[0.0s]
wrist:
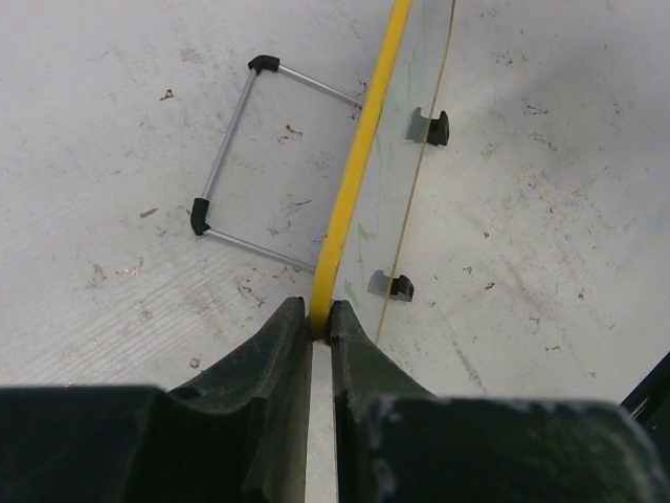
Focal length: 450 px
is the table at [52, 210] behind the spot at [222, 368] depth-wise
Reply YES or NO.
YES
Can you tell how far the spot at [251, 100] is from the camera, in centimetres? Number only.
35.6
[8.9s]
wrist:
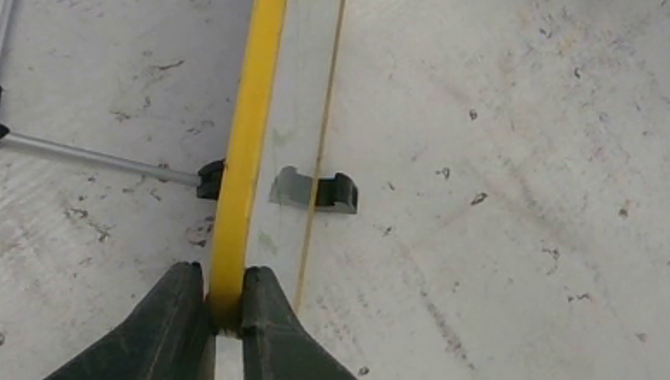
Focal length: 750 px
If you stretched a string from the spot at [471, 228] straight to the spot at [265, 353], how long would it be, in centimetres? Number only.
31.1
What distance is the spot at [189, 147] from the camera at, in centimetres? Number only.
33.7
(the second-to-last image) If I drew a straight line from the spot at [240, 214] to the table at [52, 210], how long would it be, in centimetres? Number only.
12.4
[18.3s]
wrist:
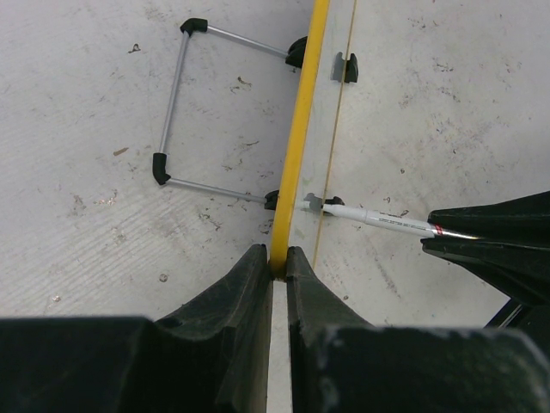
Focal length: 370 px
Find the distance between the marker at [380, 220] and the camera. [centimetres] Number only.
24.1
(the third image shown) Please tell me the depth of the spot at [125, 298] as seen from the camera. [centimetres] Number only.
29.8
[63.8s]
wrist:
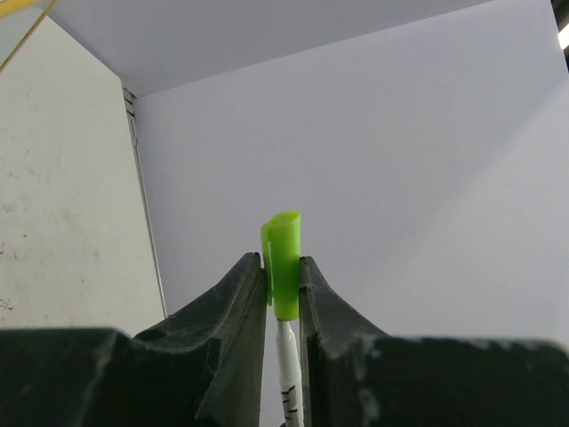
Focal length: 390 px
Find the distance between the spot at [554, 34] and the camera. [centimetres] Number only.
81.4
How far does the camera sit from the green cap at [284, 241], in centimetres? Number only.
13.8
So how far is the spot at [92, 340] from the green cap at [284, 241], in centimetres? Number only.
10.5
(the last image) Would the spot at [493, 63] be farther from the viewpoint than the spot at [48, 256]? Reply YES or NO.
YES
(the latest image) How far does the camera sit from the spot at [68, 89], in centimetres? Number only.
61.1
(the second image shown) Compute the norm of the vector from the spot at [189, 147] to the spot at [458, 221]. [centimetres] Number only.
14.5
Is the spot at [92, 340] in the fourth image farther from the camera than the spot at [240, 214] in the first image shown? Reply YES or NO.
NO
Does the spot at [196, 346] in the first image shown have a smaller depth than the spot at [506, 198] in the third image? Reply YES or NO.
YES
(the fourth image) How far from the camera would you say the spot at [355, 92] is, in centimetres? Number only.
84.7
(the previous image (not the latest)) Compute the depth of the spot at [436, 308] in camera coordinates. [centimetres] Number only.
38.0
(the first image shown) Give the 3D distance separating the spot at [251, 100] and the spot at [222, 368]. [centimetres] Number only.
30.5
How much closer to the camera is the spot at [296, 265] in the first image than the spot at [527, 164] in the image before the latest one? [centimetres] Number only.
10.5
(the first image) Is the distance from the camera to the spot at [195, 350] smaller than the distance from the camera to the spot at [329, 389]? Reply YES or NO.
NO
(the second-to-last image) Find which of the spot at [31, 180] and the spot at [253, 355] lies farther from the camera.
spot at [31, 180]
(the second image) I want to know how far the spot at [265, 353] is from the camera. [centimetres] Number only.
9.6
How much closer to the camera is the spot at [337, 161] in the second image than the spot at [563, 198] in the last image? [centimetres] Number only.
40.1
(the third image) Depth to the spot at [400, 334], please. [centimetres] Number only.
3.2
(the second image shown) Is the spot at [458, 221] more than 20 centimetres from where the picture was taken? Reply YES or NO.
YES
